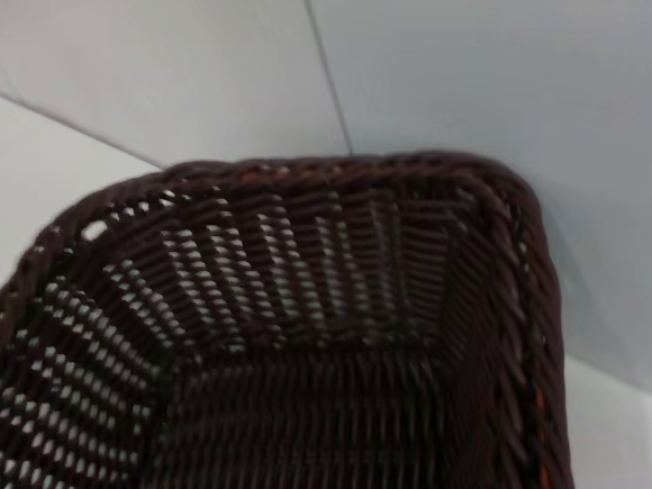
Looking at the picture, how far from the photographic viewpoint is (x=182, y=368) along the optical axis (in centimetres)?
41.3

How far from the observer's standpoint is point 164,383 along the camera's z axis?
0.407 meters

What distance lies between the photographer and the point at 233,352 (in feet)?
1.349

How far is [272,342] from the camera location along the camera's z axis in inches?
15.99

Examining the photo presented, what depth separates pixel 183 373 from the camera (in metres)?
0.411

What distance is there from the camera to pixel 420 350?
377 mm
